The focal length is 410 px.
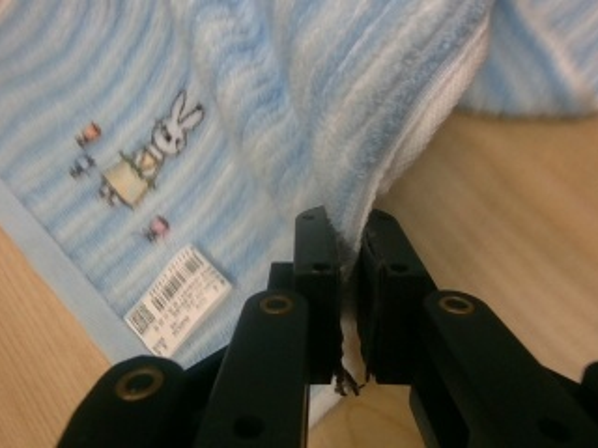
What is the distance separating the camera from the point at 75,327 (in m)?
0.166

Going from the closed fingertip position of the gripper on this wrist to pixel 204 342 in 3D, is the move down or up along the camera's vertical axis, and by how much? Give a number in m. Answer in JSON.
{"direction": "down", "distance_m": 0.041}

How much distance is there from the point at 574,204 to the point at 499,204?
3.2 centimetres

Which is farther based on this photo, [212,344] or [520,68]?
[520,68]

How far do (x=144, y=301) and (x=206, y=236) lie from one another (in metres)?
0.037

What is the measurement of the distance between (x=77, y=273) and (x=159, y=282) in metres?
0.036

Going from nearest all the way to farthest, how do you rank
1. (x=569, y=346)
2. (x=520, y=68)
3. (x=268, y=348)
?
(x=268, y=348)
(x=569, y=346)
(x=520, y=68)

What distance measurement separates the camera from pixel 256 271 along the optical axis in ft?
0.548

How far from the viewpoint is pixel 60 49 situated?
0.208 meters

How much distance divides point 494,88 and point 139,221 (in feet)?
0.568

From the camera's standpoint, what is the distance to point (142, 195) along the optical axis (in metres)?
0.181

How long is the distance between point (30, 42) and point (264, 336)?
0.227 meters

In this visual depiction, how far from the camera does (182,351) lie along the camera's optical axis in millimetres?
161

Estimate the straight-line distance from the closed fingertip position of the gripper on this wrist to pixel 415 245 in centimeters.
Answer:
7.0

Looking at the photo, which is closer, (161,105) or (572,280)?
(572,280)

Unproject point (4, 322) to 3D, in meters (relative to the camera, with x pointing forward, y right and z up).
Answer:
(0.167, -0.121, -0.041)

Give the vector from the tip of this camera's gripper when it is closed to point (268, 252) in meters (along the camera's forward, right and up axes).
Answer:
(0.055, -0.022, -0.005)

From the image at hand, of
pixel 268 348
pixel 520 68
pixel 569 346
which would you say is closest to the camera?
pixel 268 348

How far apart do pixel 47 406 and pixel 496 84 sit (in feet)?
0.773

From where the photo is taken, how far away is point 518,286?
163mm

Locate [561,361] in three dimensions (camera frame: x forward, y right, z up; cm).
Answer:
(15.4, 10.1, -5.3)

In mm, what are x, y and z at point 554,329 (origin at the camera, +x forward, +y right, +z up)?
(157, 100, -41)

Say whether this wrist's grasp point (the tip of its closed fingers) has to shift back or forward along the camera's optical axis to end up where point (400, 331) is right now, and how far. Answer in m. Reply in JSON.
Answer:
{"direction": "back", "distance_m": 0.034}

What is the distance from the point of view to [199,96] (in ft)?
0.621

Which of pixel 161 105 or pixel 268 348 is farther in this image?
pixel 161 105

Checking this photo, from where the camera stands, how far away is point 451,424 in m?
0.065

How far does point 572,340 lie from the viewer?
156 mm
